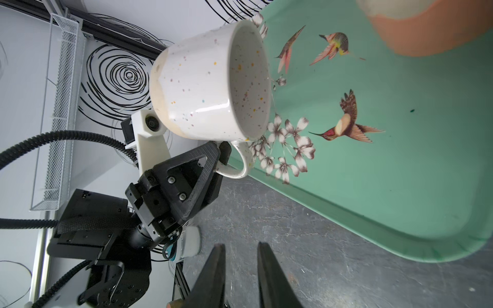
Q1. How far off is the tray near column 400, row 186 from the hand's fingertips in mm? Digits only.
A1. 160

